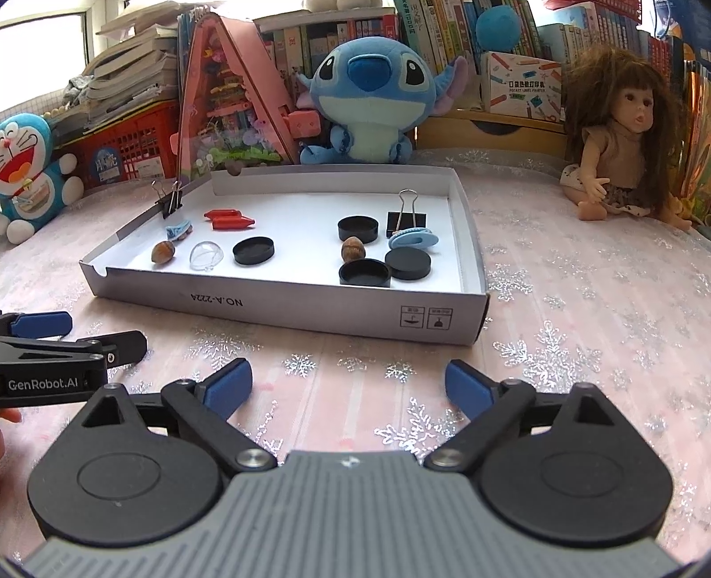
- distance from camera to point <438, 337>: 0.17 meters
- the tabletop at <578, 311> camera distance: 0.19 meters
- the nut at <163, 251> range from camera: 0.25 meters
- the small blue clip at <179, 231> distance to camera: 0.29 meters
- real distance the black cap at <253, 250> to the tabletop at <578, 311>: 0.25 meters
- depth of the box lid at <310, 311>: 0.18 meters
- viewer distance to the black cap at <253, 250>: 0.25 meters
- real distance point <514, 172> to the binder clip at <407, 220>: 0.24 meters
